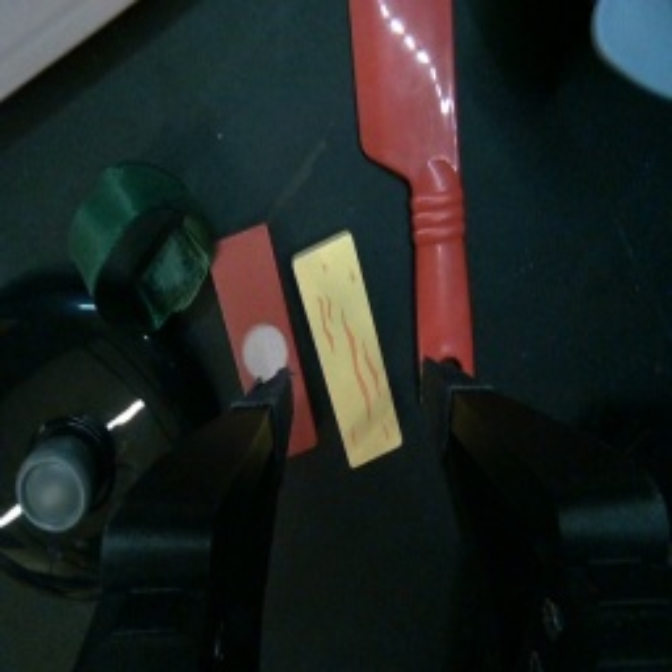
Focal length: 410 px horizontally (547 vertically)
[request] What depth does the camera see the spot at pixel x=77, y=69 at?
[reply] 17.5 cm
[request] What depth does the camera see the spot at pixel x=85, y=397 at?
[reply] 17.0 cm
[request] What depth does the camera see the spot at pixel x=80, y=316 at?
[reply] 16.8 cm
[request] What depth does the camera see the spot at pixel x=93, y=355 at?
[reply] 16.9 cm
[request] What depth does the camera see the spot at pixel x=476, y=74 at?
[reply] 19.7 cm
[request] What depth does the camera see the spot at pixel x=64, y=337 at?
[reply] 16.8 cm
